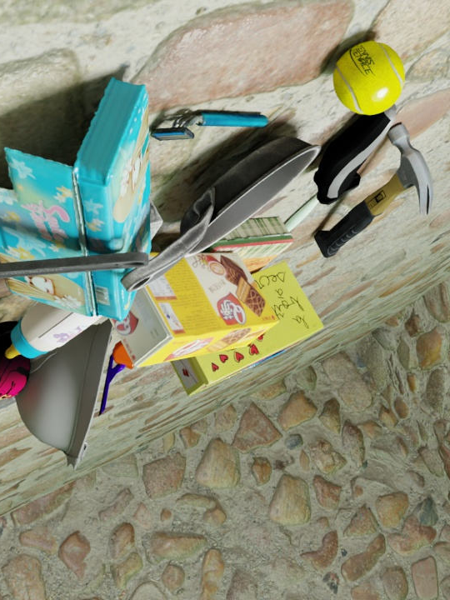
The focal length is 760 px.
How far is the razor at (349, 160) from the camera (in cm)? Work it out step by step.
Opposite edges: (376, 114), (322, 204)
Real span parallel to the image plane ≈ 12.6 cm
Span in pixels = √((376 - 322)² + (204 - 114)²) = 105 px
Depth = focal length · real span / span in pixels = 760 · 12.6 / 105 = 91.2 cm
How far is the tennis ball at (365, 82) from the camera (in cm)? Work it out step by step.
Opposite edges: (369, 41), (369, 115)
Real span parallel to the image plane ≈ 7.0 cm
Span in pixels = 115 - 41 = 74 px
Depth = focal length · real span / span in pixels = 760 · 7.0 / 74 = 71.9 cm
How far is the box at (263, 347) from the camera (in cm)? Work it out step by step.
Opposite edges: (171, 362), (304, 293)
Real span parallel to the image plane ≈ 21.7 cm
Span in pixels = √((304 - 171)² + (362 - 293)²) = 150 px
Depth = focal length · real span / span in pixels = 760 · 21.7 / 150 = 109.9 cm
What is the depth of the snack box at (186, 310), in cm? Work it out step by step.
Opposite edges: (116, 332), (258, 287)
Real span parallel to the image plane ≈ 17.2 cm
Span in pixels = √((258 - 116)² + (332 - 287)²) = 149 px
Depth = focal length · real span / span in pixels = 760 · 17.2 / 149 = 87.7 cm
